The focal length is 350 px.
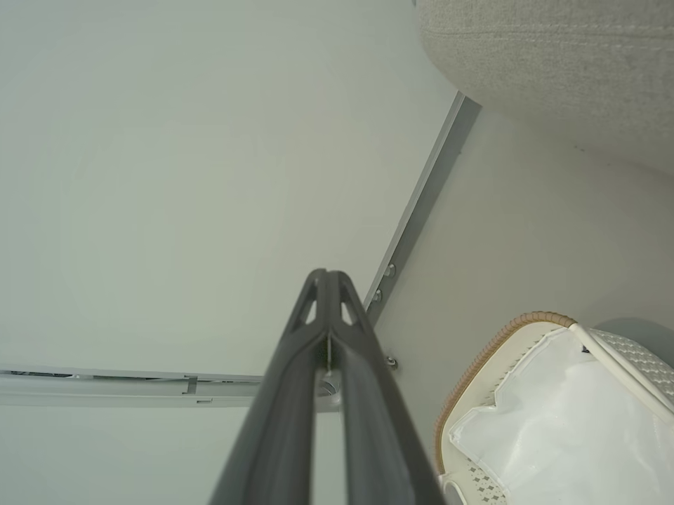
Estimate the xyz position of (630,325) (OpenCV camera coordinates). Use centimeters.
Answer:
(34.8, 8.6, 41.8)

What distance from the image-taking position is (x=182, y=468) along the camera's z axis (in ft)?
2.230

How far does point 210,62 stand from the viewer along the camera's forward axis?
0.546m

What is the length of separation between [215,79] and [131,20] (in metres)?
0.142

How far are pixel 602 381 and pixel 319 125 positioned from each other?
0.561 meters

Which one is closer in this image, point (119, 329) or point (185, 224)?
point (185, 224)

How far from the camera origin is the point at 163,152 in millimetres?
600

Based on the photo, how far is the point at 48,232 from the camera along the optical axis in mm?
619

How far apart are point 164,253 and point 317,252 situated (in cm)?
33.1

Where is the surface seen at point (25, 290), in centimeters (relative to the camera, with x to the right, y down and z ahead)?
(-65.6, 8.0, 67.1)

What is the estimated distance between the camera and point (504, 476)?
1.532 ft

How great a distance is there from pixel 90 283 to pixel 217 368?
39.3cm

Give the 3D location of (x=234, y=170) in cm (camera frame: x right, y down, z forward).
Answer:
(-19.7, -15.8, 64.8)

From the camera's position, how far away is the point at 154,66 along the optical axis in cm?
52.9

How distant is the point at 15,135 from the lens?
1.716 feet

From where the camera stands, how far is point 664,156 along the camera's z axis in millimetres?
207

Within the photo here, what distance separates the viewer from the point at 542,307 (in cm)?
52.7

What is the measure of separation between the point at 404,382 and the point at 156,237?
25.23 inches

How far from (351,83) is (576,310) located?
1.646 ft

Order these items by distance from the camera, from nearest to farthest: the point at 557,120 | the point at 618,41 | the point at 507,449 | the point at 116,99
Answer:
the point at 618,41, the point at 557,120, the point at 507,449, the point at 116,99

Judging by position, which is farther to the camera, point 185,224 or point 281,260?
point 281,260

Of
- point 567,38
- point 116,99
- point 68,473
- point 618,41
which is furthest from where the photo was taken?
point 68,473
